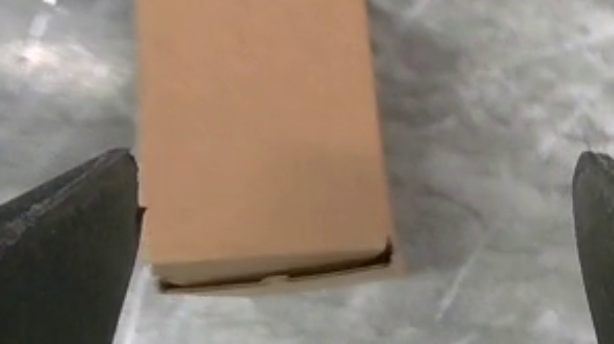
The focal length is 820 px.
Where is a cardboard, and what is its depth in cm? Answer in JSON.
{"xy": [258, 148], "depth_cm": 20.1}
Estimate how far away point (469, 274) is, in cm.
30.0
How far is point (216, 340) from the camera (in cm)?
29.9
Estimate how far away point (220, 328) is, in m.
0.300
